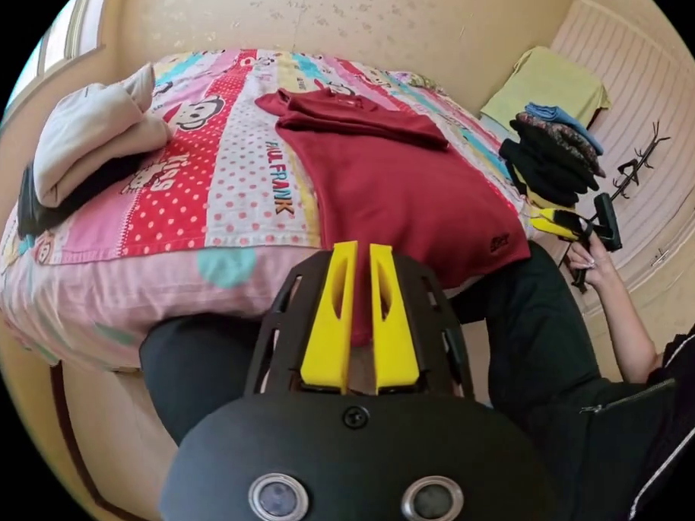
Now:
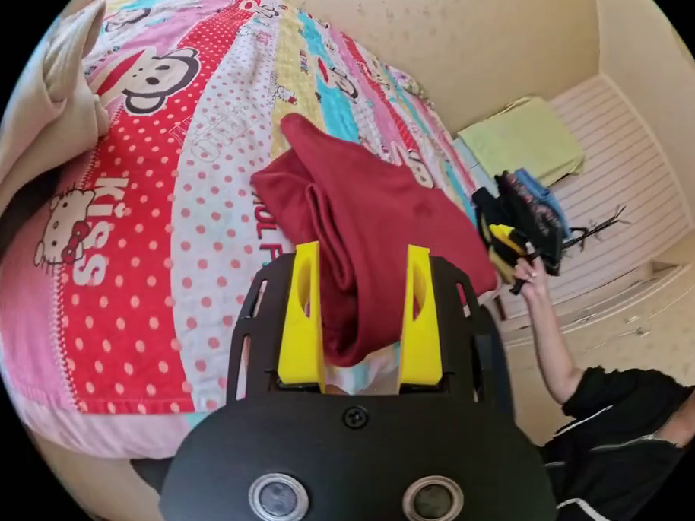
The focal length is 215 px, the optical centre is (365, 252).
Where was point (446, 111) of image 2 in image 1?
[461, 93]
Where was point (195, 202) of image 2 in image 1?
[230, 154]
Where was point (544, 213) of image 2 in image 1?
[561, 130]
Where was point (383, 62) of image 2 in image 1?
[382, 70]
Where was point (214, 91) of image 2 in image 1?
[237, 110]
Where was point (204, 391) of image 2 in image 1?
[215, 233]
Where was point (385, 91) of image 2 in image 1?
[387, 89]
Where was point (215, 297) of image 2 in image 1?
[236, 186]
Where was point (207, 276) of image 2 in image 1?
[234, 178]
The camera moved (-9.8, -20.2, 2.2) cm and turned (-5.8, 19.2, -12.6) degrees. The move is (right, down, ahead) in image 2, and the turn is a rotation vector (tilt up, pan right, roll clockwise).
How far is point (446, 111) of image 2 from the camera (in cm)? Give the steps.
Match in image 1: (461, 93)
Lens distortion: too large to triangulate
Depth ≈ 194.9 cm
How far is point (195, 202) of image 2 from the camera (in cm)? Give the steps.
Match in image 1: (230, 154)
Lens distortion: too large to triangulate
Depth ≈ 17.7 cm
